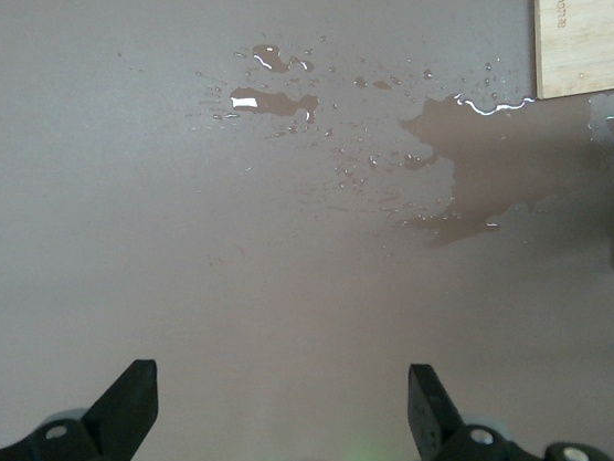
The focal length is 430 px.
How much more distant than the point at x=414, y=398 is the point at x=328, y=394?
approx. 53.0 centimeters
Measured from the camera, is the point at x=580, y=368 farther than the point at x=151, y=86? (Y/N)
Y
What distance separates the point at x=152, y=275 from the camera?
approx. 63.4 centimeters
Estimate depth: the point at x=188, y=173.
approx. 59.7 centimeters
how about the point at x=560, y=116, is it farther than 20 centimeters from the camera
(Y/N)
Y
